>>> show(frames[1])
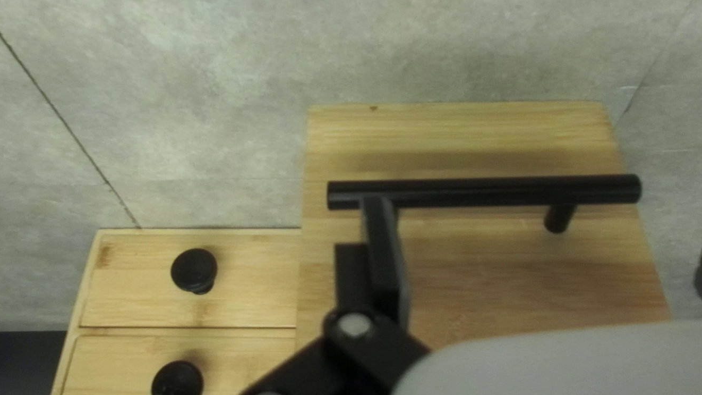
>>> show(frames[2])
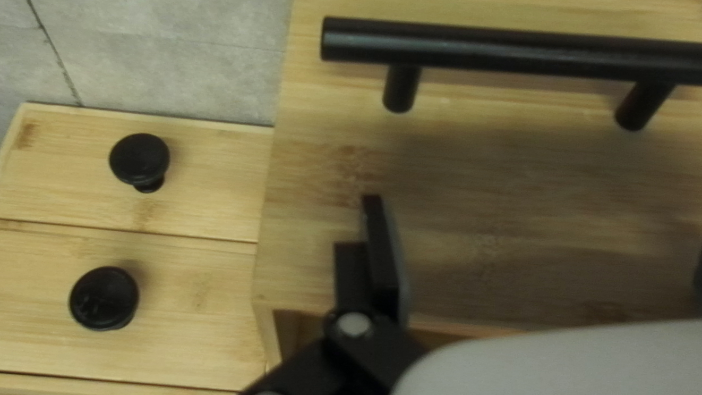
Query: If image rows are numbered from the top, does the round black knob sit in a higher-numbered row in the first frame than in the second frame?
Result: yes
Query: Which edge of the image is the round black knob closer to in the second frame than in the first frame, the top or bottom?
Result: top
